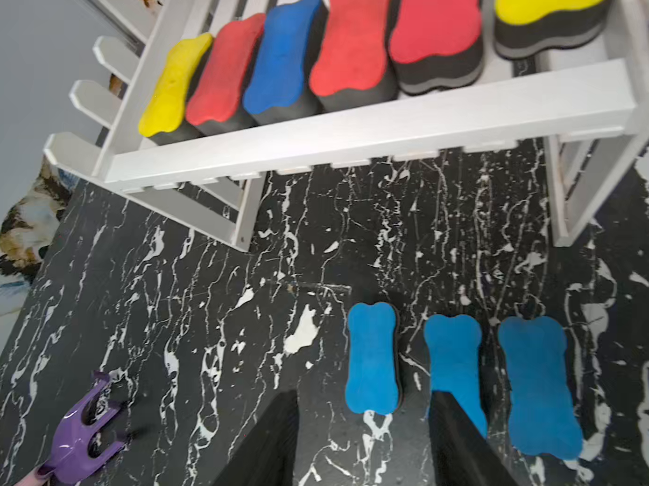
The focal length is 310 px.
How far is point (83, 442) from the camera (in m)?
0.313
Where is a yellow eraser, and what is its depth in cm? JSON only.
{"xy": [164, 114], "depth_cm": 18.3}
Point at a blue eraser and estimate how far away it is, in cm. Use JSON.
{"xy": [544, 429], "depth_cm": 17.8}
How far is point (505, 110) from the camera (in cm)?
11.7
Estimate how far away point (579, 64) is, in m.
0.123
